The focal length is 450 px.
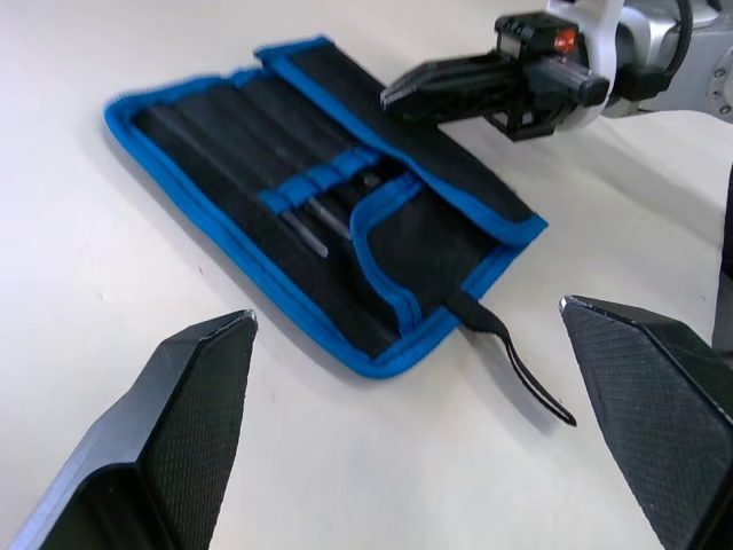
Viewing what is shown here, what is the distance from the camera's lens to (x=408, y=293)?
18.2cm

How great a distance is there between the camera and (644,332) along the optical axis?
0.075 metres

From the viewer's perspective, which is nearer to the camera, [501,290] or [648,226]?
[501,290]

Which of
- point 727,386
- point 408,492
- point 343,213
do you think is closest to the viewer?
point 727,386

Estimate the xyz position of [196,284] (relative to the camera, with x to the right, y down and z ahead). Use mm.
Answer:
(-66, 5, 175)

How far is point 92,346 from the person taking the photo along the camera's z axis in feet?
0.492

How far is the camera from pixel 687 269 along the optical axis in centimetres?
28.0

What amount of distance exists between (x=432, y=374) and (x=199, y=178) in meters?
0.127

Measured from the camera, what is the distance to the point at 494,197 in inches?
8.92

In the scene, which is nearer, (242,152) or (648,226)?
(242,152)

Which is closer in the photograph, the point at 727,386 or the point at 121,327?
the point at 727,386

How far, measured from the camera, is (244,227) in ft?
0.601

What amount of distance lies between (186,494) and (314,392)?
0.098 metres

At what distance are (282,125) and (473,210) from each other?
4.12 inches

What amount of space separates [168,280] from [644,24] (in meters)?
0.268

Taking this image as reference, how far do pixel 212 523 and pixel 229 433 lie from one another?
0.015 metres

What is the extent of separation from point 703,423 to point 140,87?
0.253 m

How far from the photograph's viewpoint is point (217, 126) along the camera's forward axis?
0.696 ft

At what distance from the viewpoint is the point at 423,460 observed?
0.526 feet

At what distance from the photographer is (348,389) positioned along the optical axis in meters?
0.168

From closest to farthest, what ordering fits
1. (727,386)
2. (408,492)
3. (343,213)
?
(727,386) → (408,492) → (343,213)

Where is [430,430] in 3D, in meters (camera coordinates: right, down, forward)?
(0.023, 0.059, 0.167)

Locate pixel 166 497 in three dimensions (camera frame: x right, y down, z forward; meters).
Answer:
(-0.028, 0.031, 0.062)
